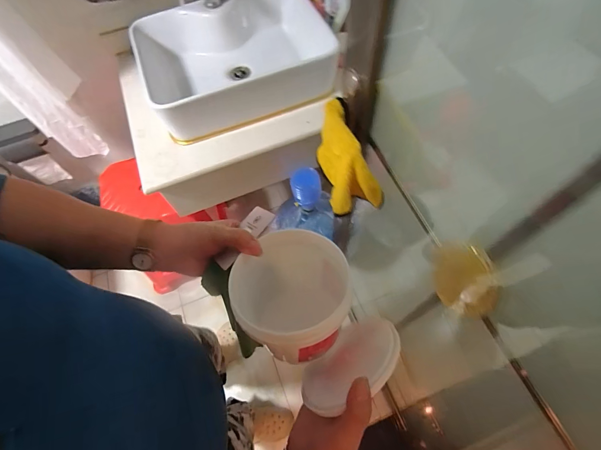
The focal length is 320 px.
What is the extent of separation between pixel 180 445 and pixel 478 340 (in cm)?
109.0

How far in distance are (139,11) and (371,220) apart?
0.92m

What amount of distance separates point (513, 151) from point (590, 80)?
0.945 feet

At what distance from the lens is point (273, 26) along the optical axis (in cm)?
85.8

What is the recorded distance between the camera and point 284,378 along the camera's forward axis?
112.3 cm

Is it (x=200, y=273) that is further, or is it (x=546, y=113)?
(x=546, y=113)

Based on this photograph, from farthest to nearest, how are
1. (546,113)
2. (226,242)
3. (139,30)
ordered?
(546,113) > (139,30) > (226,242)

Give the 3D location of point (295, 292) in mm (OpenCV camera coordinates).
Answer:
(-6, 87, 409)

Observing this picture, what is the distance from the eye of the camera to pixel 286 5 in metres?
0.84

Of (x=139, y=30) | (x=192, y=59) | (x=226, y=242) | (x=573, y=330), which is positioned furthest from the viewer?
(x=573, y=330)

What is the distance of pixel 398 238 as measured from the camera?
3.821 ft

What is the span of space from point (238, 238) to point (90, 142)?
876mm

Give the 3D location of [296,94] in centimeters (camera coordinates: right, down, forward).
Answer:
(-1.0, -32.5, 79.6)

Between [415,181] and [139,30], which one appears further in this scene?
[415,181]

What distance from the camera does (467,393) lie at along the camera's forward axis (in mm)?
1118

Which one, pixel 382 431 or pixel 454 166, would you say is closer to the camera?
pixel 382 431

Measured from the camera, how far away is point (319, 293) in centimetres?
41.1

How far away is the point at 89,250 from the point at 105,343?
140 mm

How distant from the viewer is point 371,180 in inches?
18.38

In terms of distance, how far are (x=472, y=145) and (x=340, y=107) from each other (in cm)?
100.2

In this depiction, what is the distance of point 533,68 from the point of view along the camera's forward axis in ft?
3.59

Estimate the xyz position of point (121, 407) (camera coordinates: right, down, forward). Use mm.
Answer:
(-135, 139, 242)

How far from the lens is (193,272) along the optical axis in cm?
36.5
